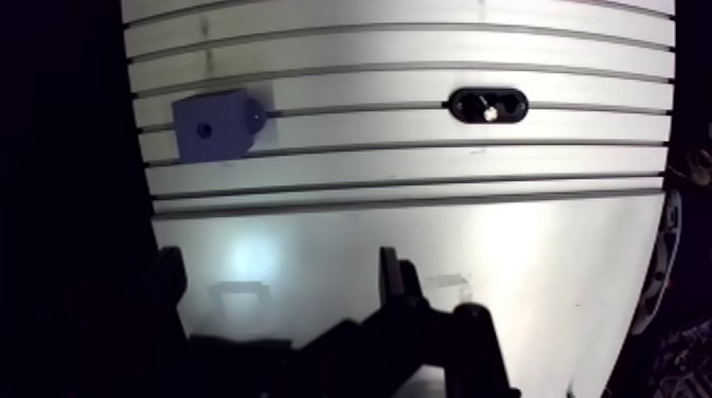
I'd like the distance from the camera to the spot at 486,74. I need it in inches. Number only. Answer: 18.5
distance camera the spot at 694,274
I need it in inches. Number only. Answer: 67.8
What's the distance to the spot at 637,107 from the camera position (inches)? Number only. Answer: 18.8
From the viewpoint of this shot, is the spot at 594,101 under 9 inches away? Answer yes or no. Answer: no
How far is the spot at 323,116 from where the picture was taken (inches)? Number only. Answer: 19.6
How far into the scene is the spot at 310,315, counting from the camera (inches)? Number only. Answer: 23.6
